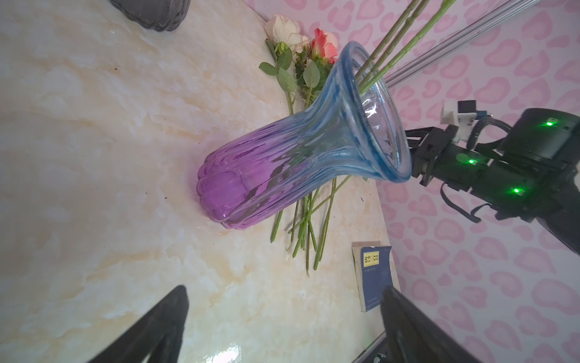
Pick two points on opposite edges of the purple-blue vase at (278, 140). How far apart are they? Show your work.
Real size ≈ 20.7 cm
Edges: (204, 163), (394, 106)
Size in the image = sqrt((394 - 204)^2 + (163 - 106)^2) = 198 px
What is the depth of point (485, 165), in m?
0.295
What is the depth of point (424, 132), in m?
0.347
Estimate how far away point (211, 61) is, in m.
0.340
